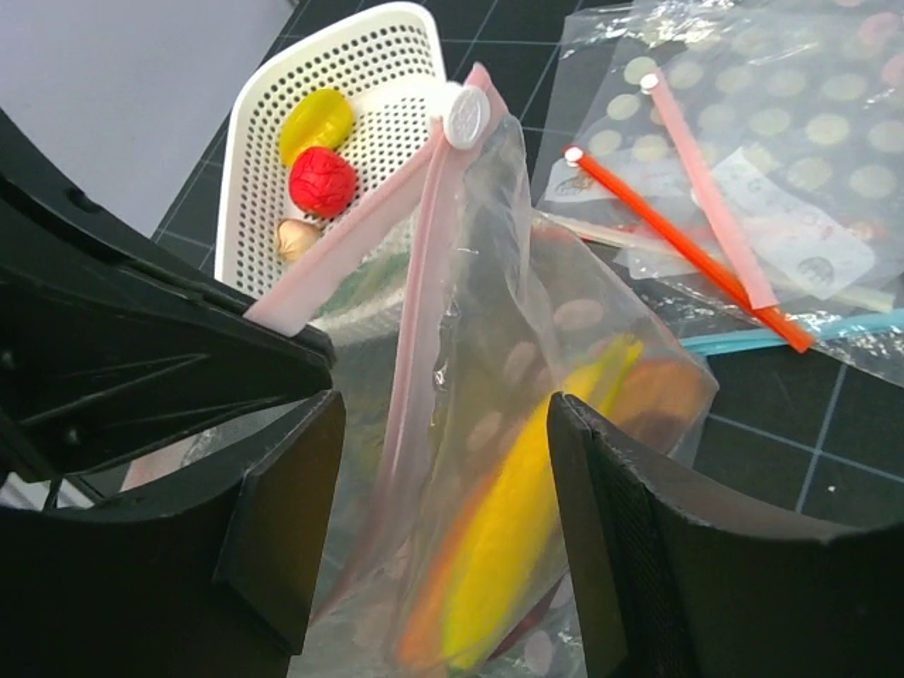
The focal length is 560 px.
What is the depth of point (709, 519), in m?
0.065
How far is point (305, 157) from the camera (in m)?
0.535
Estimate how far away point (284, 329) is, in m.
0.162
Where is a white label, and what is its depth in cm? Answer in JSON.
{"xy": [793, 233], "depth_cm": 39.7}
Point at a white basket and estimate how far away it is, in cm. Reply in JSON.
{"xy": [382, 55], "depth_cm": 59.2}
